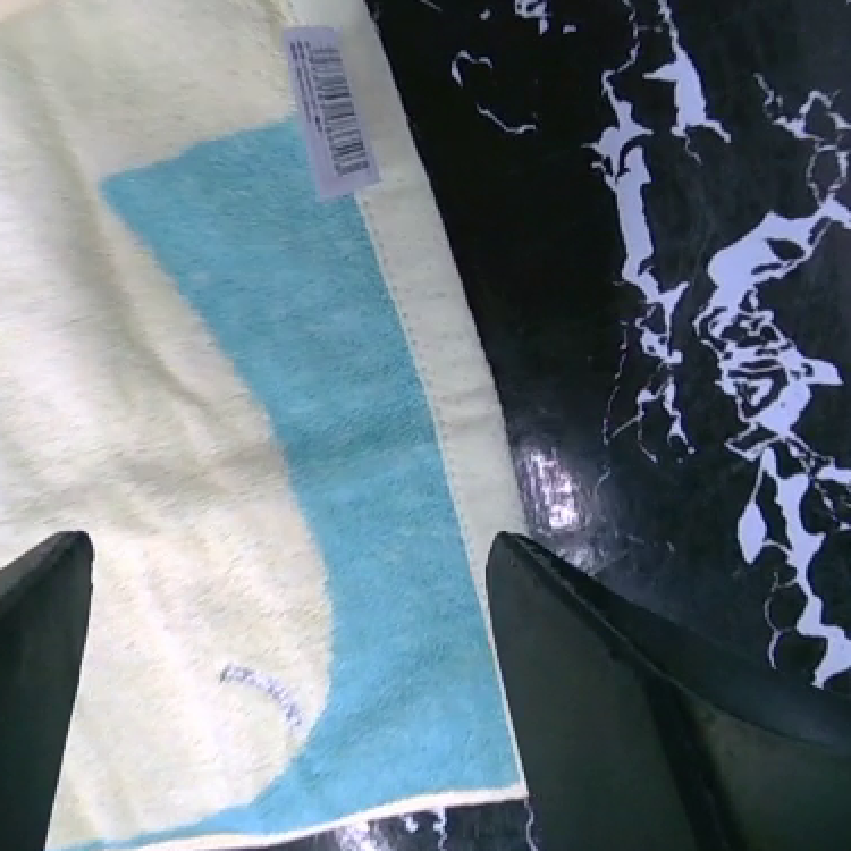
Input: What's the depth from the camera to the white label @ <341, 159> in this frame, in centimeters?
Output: Approximately 20.2 cm.
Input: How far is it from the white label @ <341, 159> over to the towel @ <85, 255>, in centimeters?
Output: Approximately 6.7 cm.
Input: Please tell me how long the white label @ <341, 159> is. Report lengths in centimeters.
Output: Approximately 3.6 cm.
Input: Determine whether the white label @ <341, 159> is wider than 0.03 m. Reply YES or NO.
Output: NO.
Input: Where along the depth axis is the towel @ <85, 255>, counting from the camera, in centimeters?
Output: Approximately 21.9 cm.
